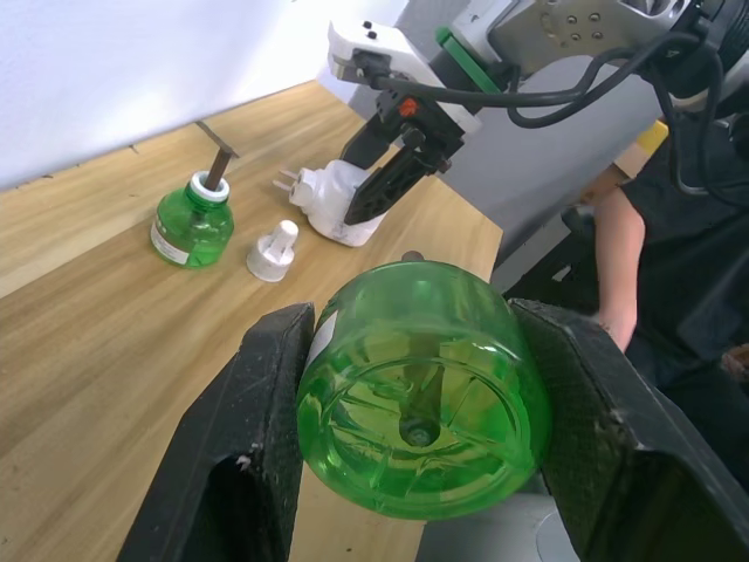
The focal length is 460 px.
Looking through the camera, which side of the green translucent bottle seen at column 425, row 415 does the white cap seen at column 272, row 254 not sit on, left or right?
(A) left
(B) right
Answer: B
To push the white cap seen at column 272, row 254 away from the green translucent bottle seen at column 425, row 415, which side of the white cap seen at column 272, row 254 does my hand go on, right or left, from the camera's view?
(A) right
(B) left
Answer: A
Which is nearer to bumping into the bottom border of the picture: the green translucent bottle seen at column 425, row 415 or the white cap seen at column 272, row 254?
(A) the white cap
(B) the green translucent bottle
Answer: B
